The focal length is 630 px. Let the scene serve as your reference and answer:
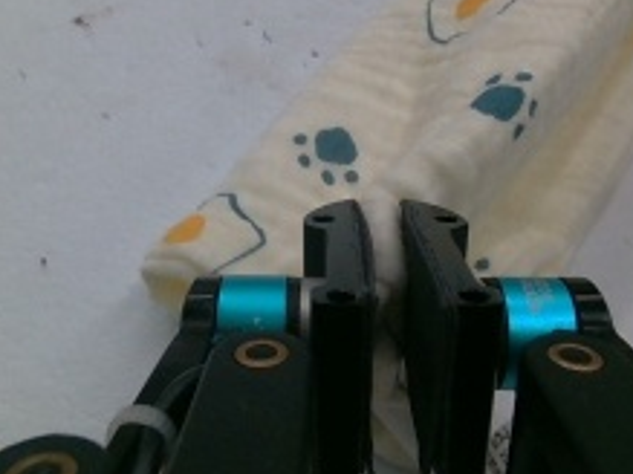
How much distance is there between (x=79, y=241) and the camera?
152mm

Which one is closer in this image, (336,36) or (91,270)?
(91,270)

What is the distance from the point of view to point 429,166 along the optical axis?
119 millimetres

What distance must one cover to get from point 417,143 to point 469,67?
30 millimetres

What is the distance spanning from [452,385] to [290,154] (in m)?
0.079

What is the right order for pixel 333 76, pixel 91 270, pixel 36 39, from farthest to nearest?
pixel 36 39
pixel 333 76
pixel 91 270

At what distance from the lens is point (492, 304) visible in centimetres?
7.7

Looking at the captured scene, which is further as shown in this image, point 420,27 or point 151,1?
point 151,1

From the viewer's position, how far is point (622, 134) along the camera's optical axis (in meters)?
0.164

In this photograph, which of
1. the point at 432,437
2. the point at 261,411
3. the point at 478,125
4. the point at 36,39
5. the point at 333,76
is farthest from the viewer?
the point at 36,39

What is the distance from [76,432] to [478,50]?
12.4 centimetres

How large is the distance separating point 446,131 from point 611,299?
0.196 feet

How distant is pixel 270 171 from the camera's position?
13.9 centimetres

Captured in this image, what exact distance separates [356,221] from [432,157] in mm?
26

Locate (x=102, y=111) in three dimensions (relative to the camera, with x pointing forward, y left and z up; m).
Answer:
(0.176, 0.060, 0.035)

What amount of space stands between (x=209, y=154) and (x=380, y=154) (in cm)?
5.1

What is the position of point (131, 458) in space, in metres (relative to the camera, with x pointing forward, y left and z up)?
(0.060, 0.018, -0.021)

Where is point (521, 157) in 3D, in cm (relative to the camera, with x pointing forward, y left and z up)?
(13.9, -4.6, 1.8)

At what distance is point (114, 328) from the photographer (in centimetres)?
13.9

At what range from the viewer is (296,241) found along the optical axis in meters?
0.124

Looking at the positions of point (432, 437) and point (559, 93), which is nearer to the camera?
point (432, 437)

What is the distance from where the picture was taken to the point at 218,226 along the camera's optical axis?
12.4 centimetres

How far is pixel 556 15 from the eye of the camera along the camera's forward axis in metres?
0.152
